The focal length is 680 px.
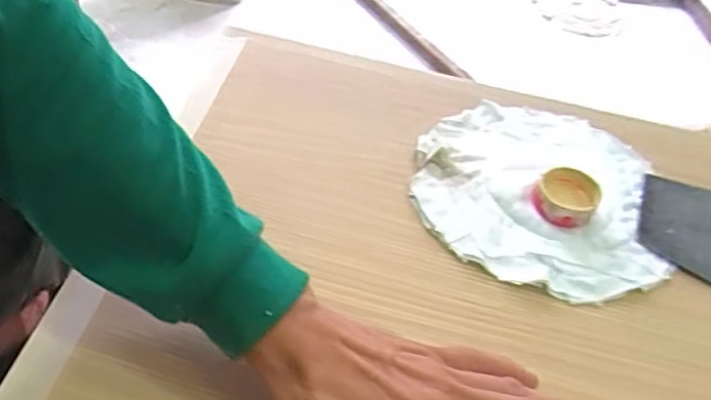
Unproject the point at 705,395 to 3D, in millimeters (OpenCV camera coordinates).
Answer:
(193, 110, 406)

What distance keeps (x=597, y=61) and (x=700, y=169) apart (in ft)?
3.22

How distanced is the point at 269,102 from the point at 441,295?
20.9 cm

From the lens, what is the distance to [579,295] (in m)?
0.44

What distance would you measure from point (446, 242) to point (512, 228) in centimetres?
4.7

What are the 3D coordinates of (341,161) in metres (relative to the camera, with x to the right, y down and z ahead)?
(-0.011, -0.028, 0.496)

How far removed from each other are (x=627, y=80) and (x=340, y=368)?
4.266 feet

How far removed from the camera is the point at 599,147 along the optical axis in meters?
0.55

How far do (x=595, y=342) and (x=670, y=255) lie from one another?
0.10 metres

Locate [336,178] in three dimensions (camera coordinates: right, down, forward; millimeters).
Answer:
(-15, -15, 485)

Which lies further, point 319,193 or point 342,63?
point 342,63

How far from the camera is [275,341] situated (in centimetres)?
31.9

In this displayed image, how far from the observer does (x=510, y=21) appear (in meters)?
1.53

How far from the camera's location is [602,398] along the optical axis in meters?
0.40

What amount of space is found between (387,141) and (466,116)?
0.07m

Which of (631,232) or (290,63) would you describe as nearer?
(631,232)

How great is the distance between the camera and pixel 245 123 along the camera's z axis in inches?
20.03

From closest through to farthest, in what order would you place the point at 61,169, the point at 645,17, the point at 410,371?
the point at 61,169
the point at 410,371
the point at 645,17

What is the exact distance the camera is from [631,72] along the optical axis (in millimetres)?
1450

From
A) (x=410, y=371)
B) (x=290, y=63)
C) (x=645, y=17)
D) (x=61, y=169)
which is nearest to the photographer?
(x=61, y=169)

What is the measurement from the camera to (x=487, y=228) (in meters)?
0.46

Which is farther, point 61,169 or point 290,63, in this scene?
point 290,63

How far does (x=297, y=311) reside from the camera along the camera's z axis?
330 mm
